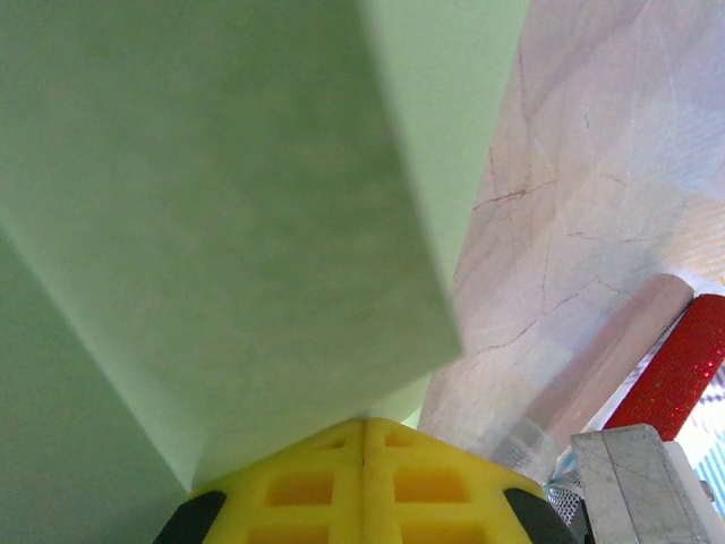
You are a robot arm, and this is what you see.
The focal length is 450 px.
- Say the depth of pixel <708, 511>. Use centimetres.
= 10.5
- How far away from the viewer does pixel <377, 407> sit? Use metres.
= 0.092
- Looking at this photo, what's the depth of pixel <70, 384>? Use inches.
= 1.8
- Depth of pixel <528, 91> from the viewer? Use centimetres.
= 7.8
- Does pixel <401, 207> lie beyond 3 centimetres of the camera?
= Yes.
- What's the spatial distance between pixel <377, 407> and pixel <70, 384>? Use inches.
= 2.3
